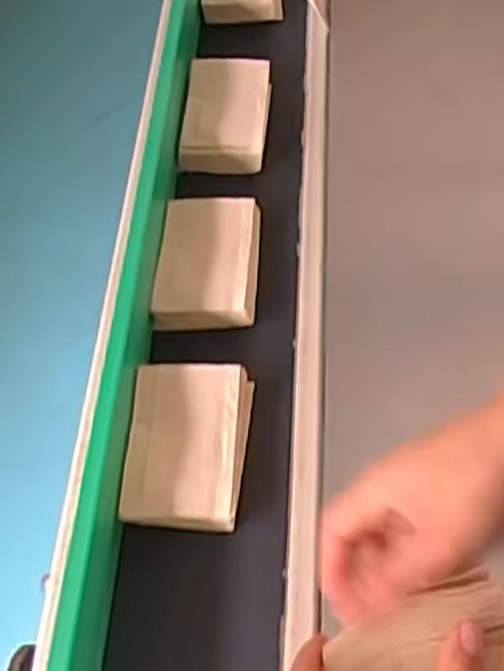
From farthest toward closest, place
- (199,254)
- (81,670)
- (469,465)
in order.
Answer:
1. (199,254)
2. (81,670)
3. (469,465)

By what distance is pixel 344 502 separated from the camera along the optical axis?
0.438m

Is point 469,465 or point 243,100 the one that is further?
point 243,100

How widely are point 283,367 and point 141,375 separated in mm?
99

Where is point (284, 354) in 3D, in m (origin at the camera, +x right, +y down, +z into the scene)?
(0.026, 0.013, 0.571)

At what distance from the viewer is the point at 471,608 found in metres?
0.404

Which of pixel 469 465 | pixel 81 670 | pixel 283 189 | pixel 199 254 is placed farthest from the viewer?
pixel 283 189

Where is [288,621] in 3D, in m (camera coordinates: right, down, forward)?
(0.025, 0.169, 0.484)

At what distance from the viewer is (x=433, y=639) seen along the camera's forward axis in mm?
400

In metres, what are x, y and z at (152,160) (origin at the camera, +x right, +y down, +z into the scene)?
(-0.082, -0.150, 0.667)

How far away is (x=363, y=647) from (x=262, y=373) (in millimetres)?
218

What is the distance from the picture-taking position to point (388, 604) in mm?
408

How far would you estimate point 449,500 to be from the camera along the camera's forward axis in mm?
391

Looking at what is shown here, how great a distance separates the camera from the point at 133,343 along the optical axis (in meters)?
0.581

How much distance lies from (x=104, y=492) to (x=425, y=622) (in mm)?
228

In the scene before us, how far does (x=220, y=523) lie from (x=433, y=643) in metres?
0.161

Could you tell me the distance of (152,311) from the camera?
0.583m

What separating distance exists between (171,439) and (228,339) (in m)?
0.096

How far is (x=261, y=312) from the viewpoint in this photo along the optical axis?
582 millimetres

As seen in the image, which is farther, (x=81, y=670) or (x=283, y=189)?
(x=283, y=189)

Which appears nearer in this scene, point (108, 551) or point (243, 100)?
point (108, 551)

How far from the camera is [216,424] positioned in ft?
1.730

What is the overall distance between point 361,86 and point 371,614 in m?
0.681
